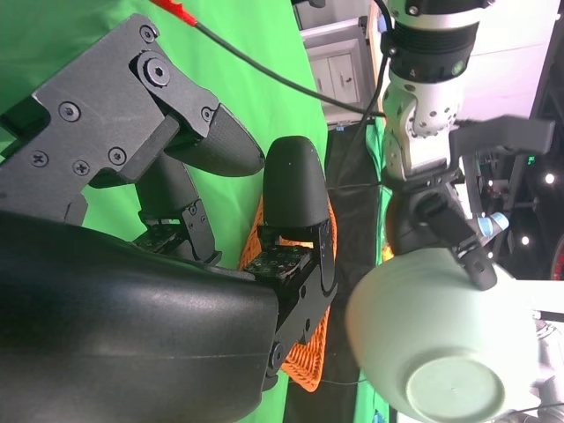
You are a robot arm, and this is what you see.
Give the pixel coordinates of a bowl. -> (432, 345)
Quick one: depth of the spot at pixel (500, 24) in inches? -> That's 83 in.
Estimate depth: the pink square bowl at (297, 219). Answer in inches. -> I can't answer that: there isn't a pink square bowl in the photo.
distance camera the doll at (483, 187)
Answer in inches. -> I don't see any doll in this image.
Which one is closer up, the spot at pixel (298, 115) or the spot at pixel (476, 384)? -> Closer: the spot at pixel (476, 384)
